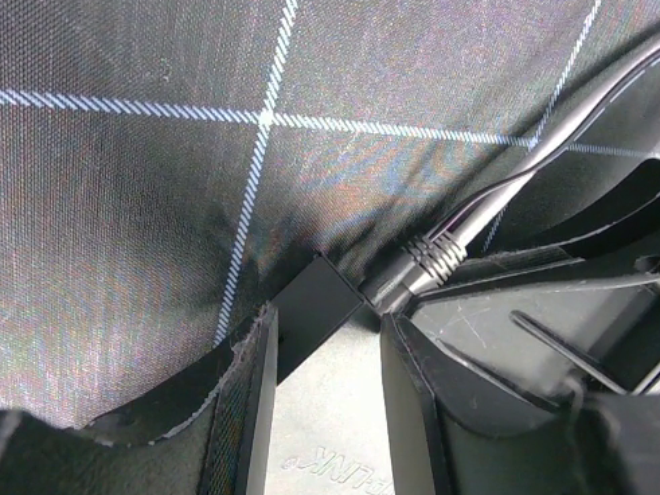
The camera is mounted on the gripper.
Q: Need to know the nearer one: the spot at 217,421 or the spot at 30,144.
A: the spot at 217,421
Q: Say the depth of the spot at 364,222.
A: 6.4 in
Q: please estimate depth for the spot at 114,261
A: 5.0 in
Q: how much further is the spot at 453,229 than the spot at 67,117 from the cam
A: 2.7 in
